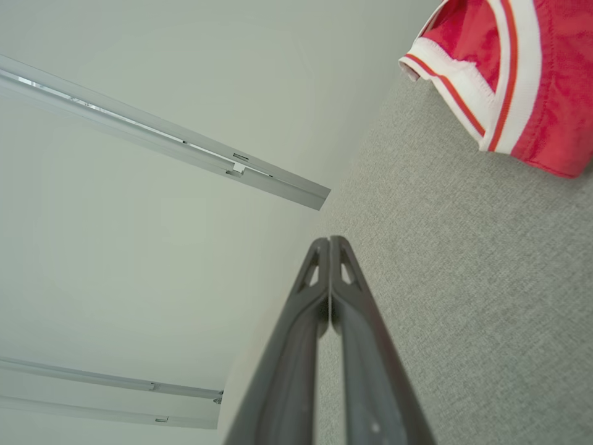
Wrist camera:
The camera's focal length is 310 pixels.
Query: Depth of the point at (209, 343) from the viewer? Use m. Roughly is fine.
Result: 1.15 metres
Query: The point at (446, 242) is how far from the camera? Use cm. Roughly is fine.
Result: 19 centimetres
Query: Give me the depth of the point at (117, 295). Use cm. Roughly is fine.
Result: 99 centimetres
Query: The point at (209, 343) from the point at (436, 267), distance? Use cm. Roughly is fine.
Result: 112 centimetres
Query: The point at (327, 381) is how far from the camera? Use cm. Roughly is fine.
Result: 27 centimetres
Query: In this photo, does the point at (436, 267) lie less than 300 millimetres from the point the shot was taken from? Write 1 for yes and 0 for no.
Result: 1
